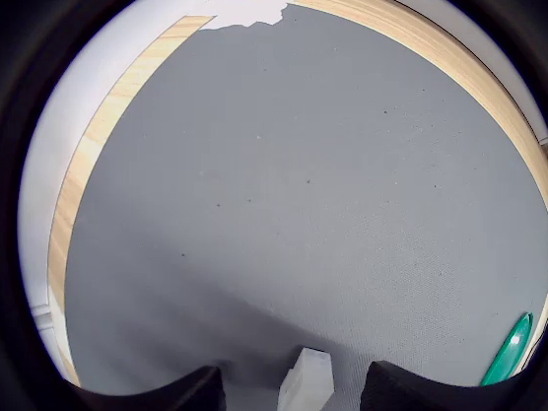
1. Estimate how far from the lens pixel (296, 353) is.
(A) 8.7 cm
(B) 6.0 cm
A
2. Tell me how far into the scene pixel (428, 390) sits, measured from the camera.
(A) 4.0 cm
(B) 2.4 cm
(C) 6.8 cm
A
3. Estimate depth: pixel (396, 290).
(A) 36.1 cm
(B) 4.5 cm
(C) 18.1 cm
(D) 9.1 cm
D
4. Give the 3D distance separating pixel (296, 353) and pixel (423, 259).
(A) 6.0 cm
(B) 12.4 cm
A
